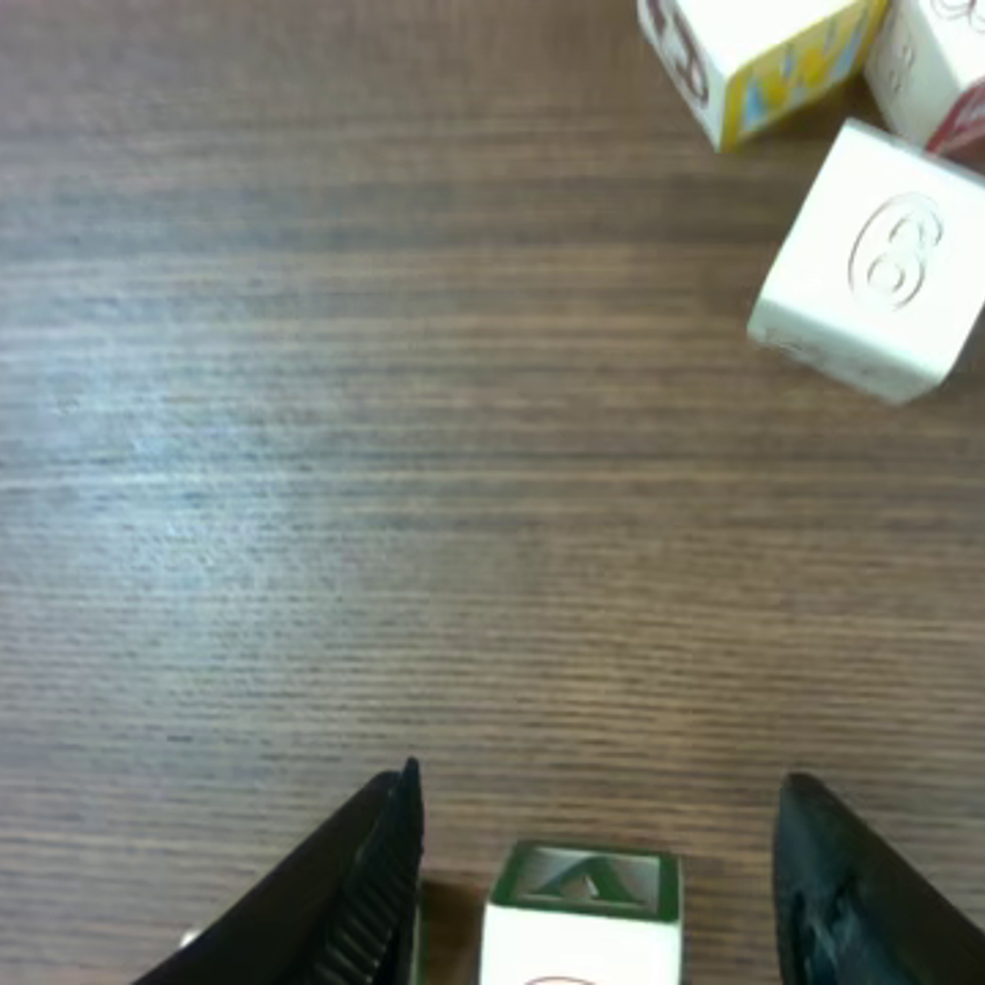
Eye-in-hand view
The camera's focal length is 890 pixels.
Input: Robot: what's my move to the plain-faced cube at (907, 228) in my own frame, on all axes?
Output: right by 46 millimeters, then up by 52 millimeters, then forward by 64 millimeters
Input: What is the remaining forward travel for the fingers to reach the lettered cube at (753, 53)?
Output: ~82 millimeters
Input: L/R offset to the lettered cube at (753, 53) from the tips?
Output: right by 24 millimeters
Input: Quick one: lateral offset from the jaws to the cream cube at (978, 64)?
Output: right by 57 millimeters
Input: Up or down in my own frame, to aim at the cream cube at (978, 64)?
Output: up
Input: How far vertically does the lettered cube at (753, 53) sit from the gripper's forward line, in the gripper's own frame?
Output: up by 76 millimeters
